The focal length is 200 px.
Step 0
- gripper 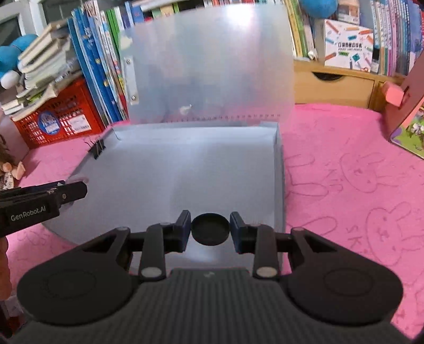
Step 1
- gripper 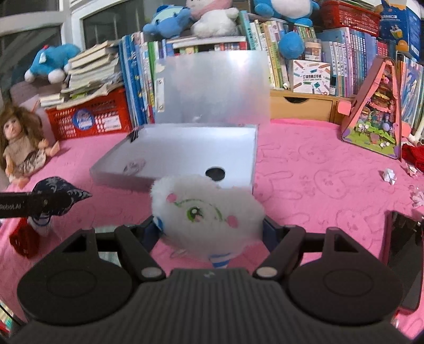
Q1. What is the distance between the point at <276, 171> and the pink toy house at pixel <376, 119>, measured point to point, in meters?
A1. 0.320

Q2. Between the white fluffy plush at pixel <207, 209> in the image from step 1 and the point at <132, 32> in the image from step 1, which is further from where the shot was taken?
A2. point at <132, 32> in the image from step 1

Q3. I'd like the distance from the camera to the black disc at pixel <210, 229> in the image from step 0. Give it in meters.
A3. 0.143

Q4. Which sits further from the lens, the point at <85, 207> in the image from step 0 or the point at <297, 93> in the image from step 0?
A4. point at <297, 93> in the image from step 0

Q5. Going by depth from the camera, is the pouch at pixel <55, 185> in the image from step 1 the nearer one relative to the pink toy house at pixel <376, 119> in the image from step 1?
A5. Yes.

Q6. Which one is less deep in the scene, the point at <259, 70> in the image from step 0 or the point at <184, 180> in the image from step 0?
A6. point at <184, 180> in the image from step 0

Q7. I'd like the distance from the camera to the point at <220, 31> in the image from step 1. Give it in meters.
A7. 0.450

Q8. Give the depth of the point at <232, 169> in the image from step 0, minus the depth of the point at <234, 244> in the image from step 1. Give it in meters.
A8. 0.145

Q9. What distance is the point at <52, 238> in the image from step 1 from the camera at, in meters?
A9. 0.228

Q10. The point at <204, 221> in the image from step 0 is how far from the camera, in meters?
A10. 0.146

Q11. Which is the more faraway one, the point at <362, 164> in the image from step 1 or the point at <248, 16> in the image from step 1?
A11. point at <248, 16> in the image from step 1

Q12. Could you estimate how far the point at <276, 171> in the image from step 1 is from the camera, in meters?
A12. 0.344

